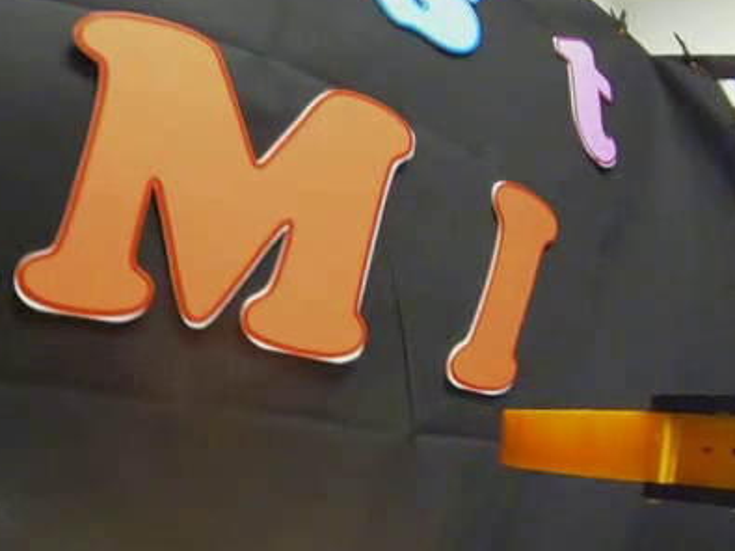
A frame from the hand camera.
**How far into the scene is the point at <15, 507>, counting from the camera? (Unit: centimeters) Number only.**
44.1

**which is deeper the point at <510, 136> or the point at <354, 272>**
point at <510, 136>

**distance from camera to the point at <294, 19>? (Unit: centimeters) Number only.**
57.4

